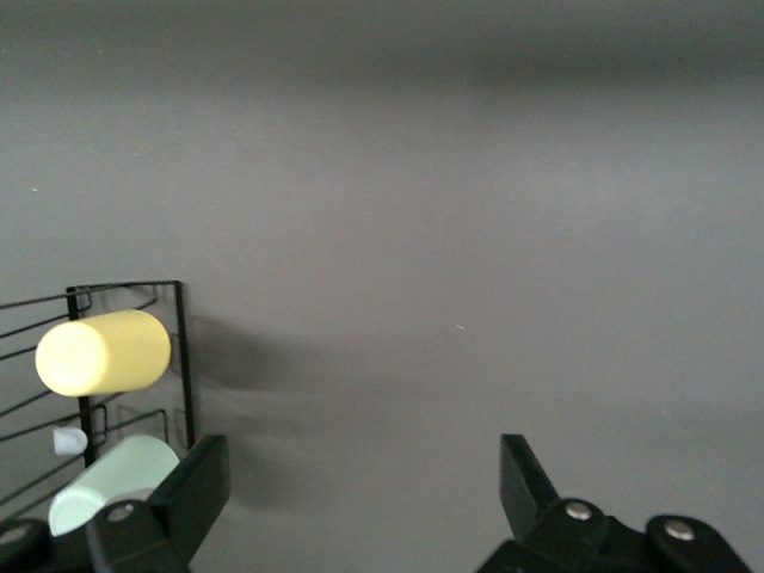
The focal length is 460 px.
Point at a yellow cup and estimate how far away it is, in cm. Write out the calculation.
Position in the image: (110, 352)
Edge pixels: (97, 315), (108, 392)
Span in pixels = √((108 − 97)² + (392 − 315)²) = 78 px
Actual span ≈ 6.6 cm
Distance = focal length × actual span ÷ span in pixels = 460 × 6.6 ÷ 78 = 38.9 cm
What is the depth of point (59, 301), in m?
0.521
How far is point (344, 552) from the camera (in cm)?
51.0
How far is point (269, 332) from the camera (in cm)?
49.1
